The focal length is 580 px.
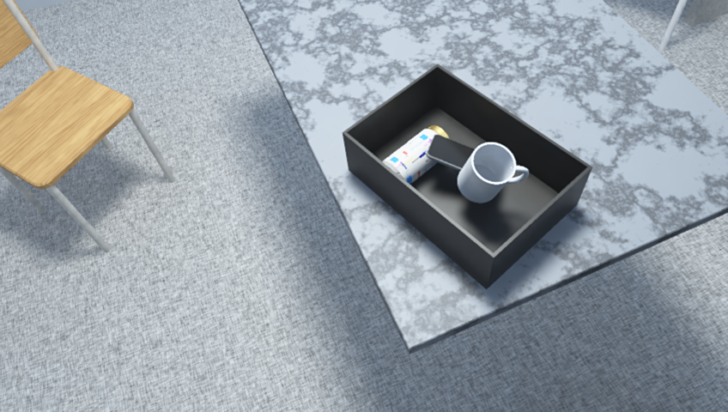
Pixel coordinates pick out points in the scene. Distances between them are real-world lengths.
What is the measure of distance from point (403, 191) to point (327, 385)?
3.469ft

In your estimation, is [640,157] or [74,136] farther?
[74,136]

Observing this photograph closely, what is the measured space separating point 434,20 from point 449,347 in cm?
106.0

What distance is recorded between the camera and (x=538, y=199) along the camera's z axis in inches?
44.53

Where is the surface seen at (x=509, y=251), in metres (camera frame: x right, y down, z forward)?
(0.247, 0.076, 0.982)

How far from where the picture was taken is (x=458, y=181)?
1071 mm

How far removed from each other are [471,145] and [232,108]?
1.66 m

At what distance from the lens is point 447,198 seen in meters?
1.15

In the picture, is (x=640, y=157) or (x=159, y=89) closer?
(x=640, y=157)

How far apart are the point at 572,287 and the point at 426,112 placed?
1.07m

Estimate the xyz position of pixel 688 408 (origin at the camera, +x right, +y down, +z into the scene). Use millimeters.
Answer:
(993, 618, 1770)

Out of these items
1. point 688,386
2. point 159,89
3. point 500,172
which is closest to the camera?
point 500,172

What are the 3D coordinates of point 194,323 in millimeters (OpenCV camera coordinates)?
(-602, 416, 2056)

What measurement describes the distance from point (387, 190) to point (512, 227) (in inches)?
9.70

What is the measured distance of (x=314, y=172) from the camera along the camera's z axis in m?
2.39

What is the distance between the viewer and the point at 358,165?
1.15 meters

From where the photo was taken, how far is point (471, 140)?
122.6 cm

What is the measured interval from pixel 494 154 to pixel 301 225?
1.31 m

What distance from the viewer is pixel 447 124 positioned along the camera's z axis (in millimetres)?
1256

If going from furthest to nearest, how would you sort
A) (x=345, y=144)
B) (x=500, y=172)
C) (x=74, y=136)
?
(x=74, y=136) > (x=345, y=144) > (x=500, y=172)

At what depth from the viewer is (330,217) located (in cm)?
225.8

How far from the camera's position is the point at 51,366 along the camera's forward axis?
2009mm
